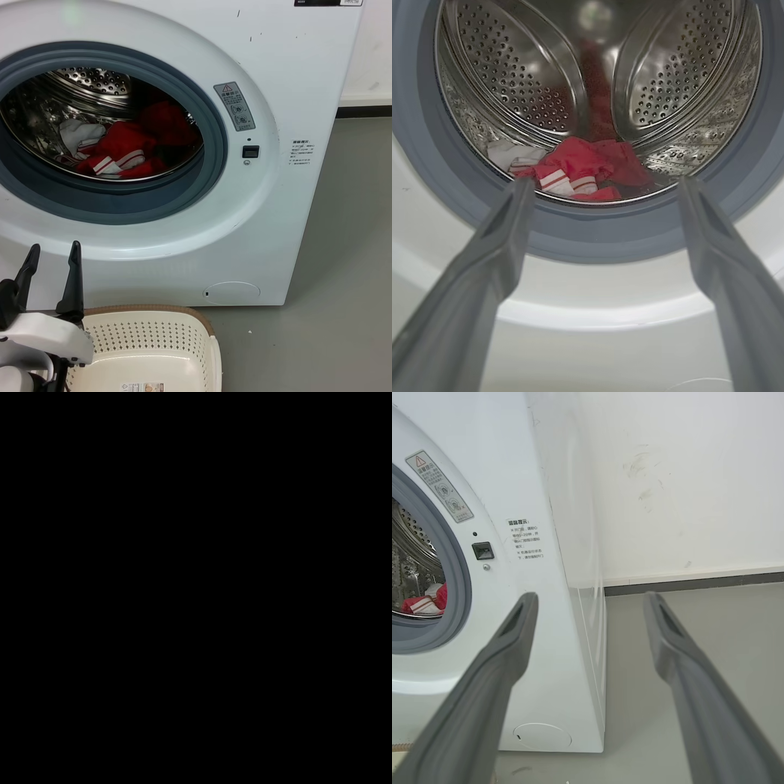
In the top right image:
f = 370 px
point (747, 230) depth from viewpoint	36.5 centimeters
the steel drum near (596, 15) depth from viewpoint	59.7 centimeters
point (770, 186) vs point (532, 311) closest	point (770, 186)
range to the machine near (601, 242)	37.9 centimeters
farther target (point (690, 34), point (610, 363))	point (690, 34)
camera distance point (642, 56) minus point (591, 232)	24.9 centimeters
the machine near (601, 242)–the steel drum near (596, 15) distance	41.1 centimeters
